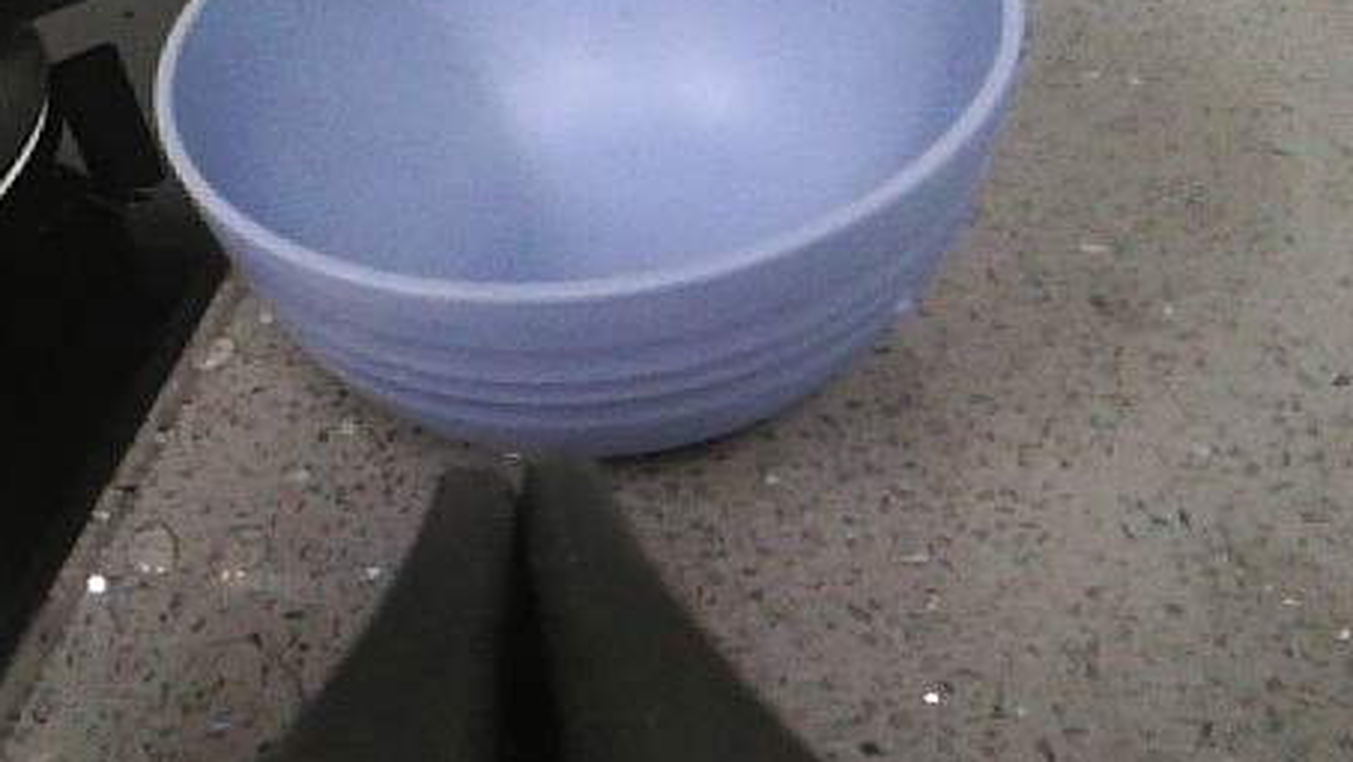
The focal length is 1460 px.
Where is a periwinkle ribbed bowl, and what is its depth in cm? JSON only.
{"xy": [586, 129], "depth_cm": 31.4}
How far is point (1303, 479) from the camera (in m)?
0.246
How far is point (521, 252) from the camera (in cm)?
30.0
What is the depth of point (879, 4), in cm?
29.6
